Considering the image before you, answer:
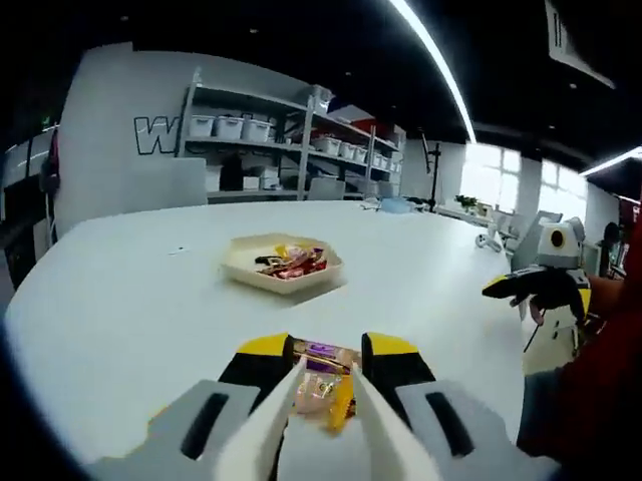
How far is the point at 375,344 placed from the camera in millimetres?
91

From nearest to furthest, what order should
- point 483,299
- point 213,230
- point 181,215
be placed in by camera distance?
point 483,299
point 213,230
point 181,215

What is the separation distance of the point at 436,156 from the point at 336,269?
2090mm

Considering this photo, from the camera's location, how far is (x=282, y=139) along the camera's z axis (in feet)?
9.017

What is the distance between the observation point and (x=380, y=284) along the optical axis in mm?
354

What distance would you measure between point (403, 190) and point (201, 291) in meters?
5.709

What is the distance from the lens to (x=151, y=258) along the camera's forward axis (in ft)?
1.045

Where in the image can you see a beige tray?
[241,269]

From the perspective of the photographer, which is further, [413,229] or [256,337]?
[413,229]

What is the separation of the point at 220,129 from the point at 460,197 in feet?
12.519

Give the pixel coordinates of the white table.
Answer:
(120, 311)

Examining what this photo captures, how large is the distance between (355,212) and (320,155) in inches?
76.65

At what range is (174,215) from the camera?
655 millimetres

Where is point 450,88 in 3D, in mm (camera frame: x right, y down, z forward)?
(1772, -2164, 2008)

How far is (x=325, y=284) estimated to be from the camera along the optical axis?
335 millimetres

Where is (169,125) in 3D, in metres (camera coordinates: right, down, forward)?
(-1.736, -1.286, 1.603)

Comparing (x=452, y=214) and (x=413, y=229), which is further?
(x=452, y=214)

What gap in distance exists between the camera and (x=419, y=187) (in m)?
5.019

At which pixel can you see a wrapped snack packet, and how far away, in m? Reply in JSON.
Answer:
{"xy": [323, 386], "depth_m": 0.134}

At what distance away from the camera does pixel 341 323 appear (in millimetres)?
244
